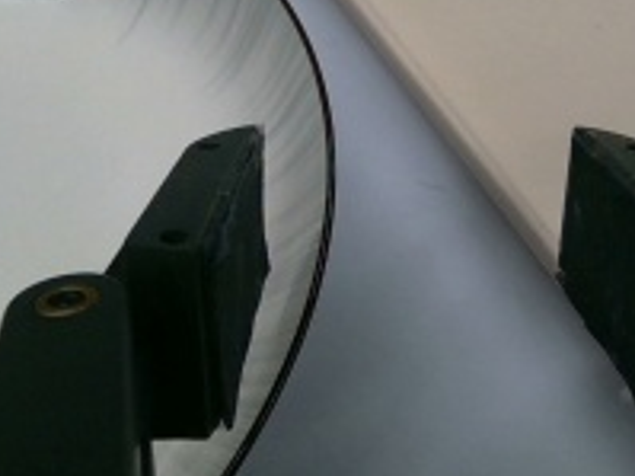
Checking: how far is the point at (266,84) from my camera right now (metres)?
0.143
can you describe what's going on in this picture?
it's a close-up view past two dark gripper jaws, one on the left and one at the right edge. a pale round plate-like thing with a dark rim fills the left side, and a flat beige thing with a straight edge is at the upper right. between them is a plain bluish-grey surface.
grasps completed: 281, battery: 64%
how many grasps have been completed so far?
281 grasps have been completed.
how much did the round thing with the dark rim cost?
i can't tell its price from a photo.
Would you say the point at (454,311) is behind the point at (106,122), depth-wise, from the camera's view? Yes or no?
no
